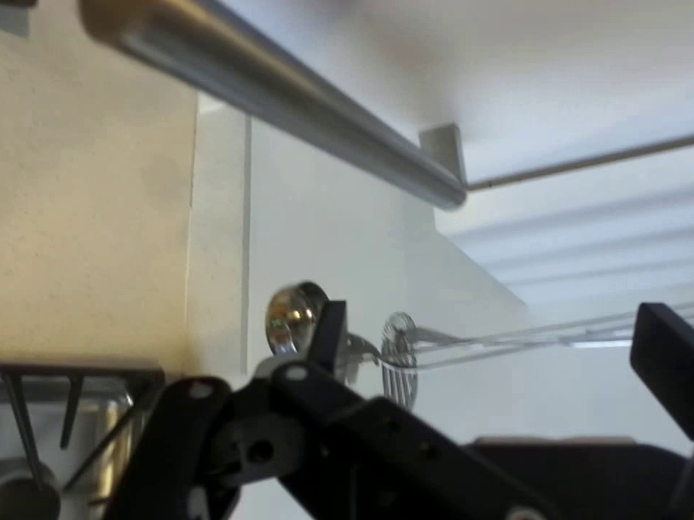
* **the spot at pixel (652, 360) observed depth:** 14 centimetres.
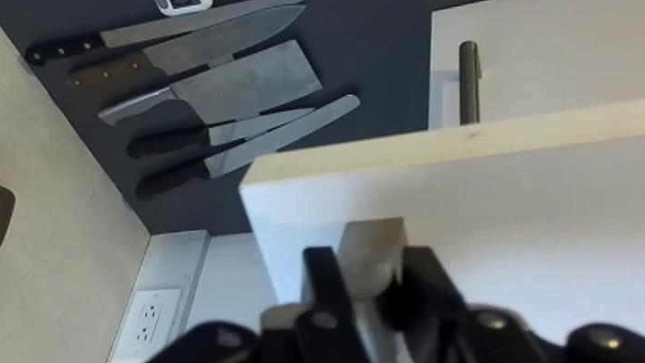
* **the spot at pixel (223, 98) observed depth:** 81 centimetres.
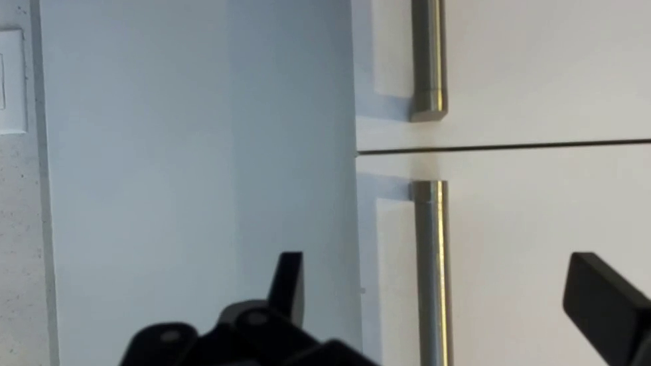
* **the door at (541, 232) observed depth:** 26 centimetres.
